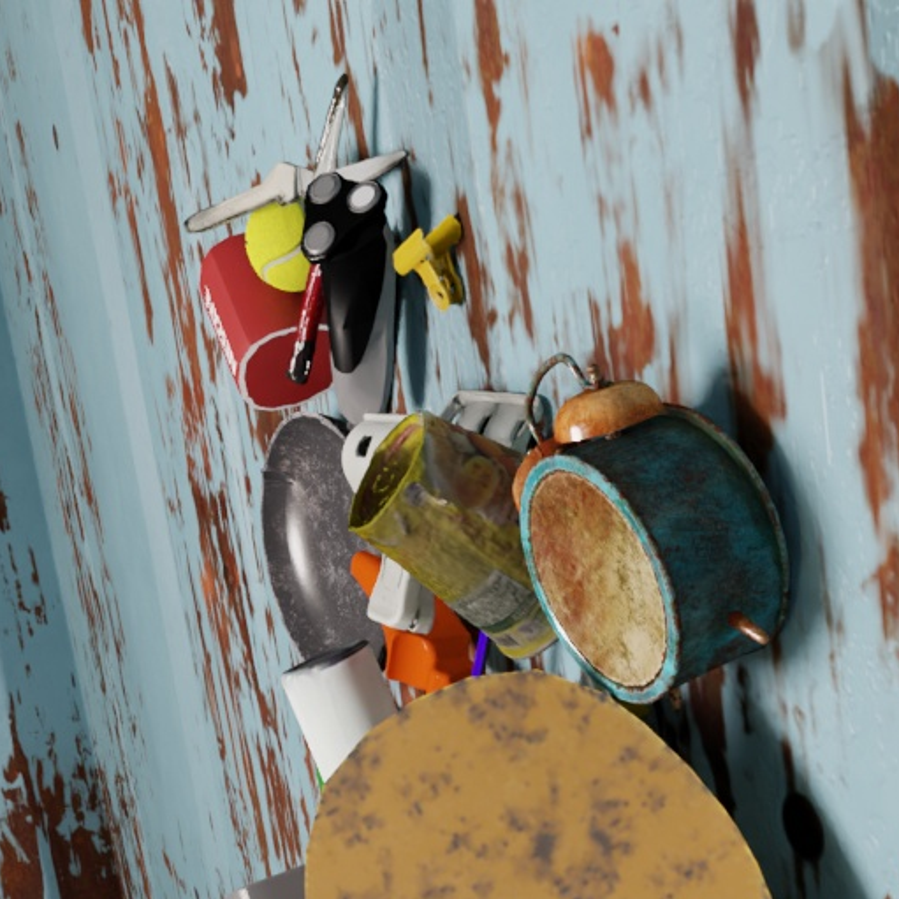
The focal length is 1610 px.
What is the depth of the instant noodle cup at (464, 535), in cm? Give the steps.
Edge pixels: (358, 481), (553, 638)
Real size ≈ 12.3 cm
Apparent size = √((553 − 358)² + (638 − 481)²) = 250 px
Distance from the camera = focal length × real size / apparent size = 1610 × 12.3 / 250 = 79.2 cm
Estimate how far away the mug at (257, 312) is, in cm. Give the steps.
Edge pixels: (229, 235), (299, 404)
Real size ≈ 13.1 cm
Apparent size = √((299 − 229)² + (404 − 235)²) = 183 px
Distance from the camera = focal length × real size / apparent size = 1610 × 13.1 / 183 = 115.3 cm
